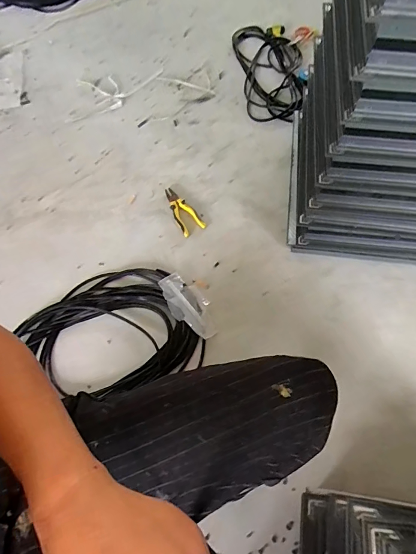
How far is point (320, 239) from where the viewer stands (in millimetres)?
982

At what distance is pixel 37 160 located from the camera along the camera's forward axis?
1.219m

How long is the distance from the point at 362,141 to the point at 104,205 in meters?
0.763

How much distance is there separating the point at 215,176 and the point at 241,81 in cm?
47.2

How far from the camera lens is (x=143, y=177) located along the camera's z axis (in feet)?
3.959

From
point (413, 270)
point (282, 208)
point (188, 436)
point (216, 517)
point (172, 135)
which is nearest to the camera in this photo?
point (188, 436)

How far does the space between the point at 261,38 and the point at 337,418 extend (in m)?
1.468

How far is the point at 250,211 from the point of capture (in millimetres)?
1136

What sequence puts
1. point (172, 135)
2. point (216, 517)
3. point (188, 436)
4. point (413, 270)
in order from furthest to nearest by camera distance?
point (172, 135) > point (413, 270) > point (216, 517) > point (188, 436)

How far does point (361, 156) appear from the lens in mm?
721

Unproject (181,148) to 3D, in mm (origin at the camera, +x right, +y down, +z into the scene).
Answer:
(-89, -443, 1283)

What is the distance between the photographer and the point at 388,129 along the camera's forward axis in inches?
26.04

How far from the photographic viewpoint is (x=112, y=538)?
194mm

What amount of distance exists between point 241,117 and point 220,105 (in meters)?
0.093

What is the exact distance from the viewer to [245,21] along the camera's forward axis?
1847 mm

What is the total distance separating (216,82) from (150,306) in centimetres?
94.3

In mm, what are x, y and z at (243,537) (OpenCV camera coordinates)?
(74, 544, 736)

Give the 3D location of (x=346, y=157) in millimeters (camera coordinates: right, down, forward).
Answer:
(278, -240, 728)

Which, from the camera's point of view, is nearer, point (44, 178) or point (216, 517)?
point (216, 517)

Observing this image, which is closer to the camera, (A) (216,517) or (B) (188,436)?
(B) (188,436)

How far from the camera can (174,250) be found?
1.075m

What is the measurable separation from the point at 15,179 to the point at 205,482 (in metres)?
1.154

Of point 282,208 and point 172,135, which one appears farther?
point 172,135
